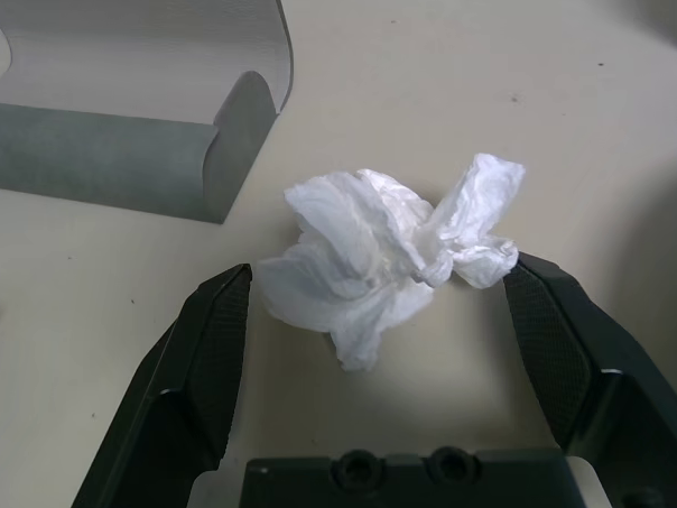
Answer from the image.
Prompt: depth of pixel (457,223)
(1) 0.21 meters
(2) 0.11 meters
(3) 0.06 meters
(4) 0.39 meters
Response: (2) 0.11 meters

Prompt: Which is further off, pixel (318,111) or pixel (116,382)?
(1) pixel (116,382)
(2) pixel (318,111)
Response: (2) pixel (318,111)

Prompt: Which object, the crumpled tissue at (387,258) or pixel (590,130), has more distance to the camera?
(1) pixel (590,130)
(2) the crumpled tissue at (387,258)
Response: (1) pixel (590,130)

